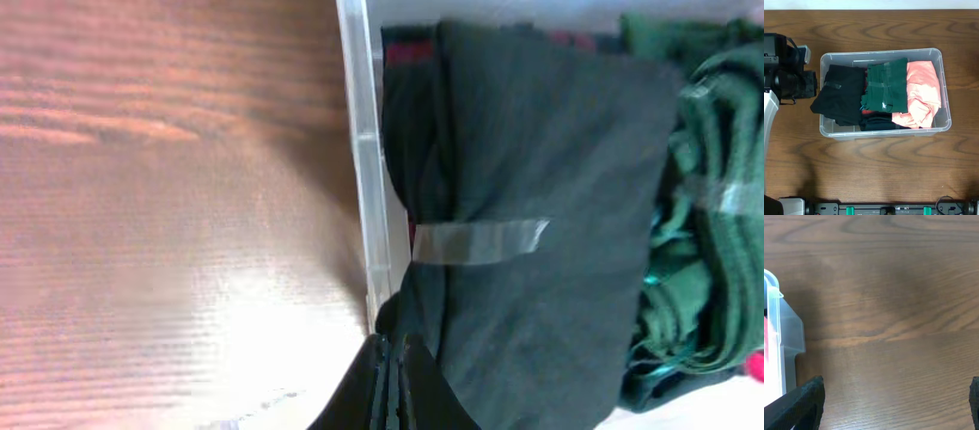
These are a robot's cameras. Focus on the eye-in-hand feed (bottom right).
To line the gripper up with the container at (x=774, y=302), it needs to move 145 millimeters left.
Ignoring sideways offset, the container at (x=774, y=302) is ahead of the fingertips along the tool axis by 145 millimeters.
